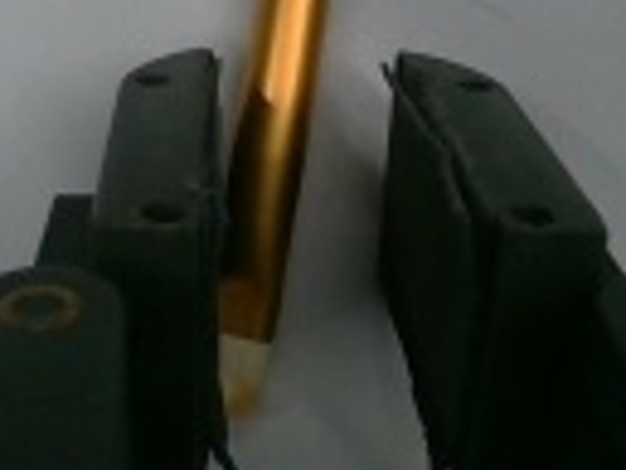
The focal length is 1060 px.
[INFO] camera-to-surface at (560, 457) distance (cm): 8.0
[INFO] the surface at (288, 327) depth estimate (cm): 11.5
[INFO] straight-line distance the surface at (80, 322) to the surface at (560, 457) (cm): 3.6
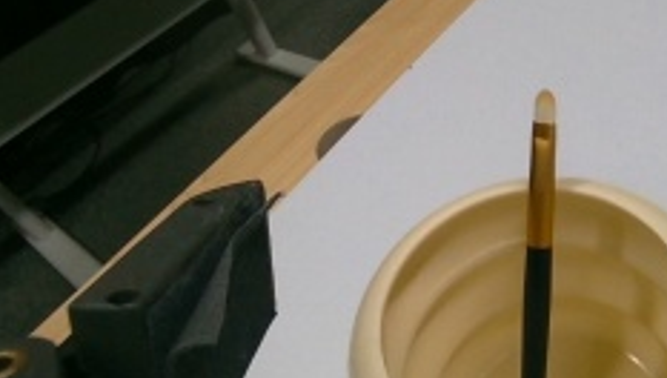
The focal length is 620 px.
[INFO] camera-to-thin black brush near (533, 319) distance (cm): 16.6
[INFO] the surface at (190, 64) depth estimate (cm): 201.7
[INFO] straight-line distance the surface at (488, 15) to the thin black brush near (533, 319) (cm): 29.2
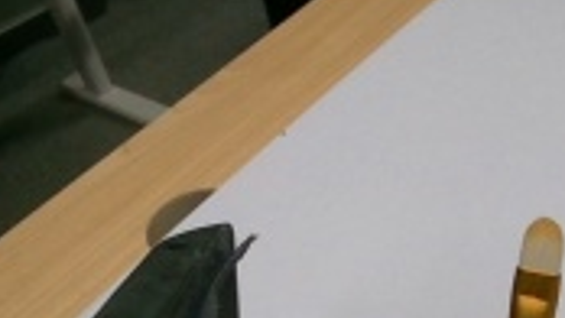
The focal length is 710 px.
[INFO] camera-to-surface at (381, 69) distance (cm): 37.8
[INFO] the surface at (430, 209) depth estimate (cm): 29.2
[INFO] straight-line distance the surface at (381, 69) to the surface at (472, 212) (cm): 11.8
